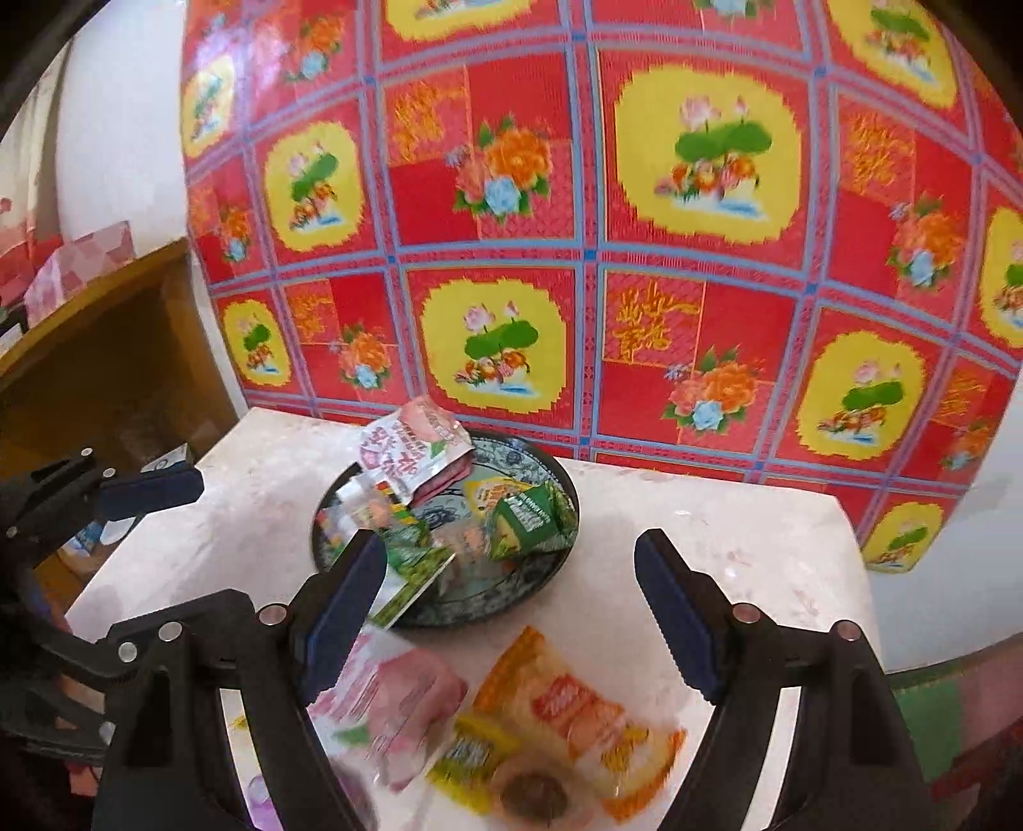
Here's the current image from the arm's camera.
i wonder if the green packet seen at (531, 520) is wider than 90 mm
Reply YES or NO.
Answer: NO.
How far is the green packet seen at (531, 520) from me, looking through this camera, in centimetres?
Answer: 19.9 cm.
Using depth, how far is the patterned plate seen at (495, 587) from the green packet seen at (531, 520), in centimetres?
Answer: 4.6 cm.
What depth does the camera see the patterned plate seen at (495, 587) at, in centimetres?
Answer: 20.8 cm.
